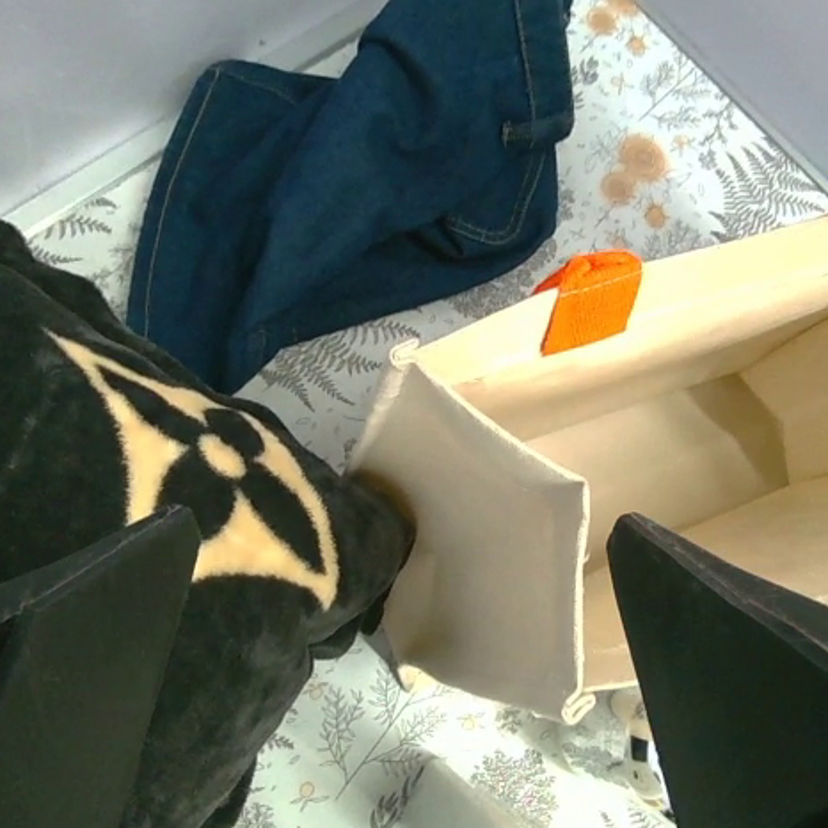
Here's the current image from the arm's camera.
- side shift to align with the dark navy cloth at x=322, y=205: 5 centimeters to the left
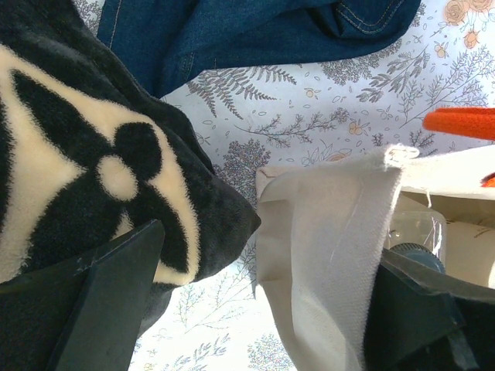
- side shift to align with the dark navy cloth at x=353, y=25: 11 centimeters to the right
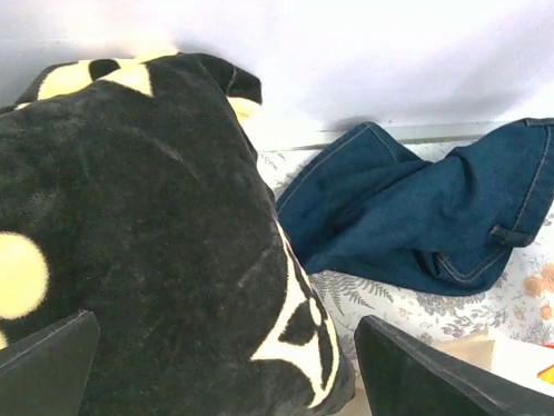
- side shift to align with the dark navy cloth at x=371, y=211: 16 centimeters to the right
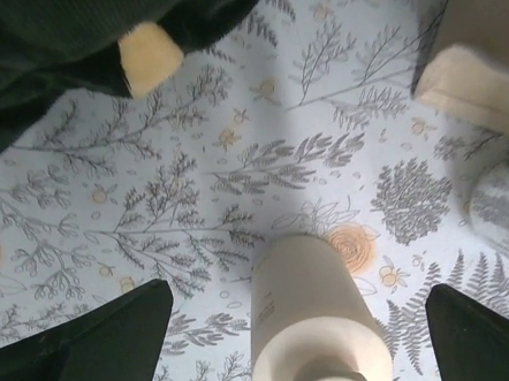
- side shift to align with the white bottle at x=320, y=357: 1 centimeter to the right
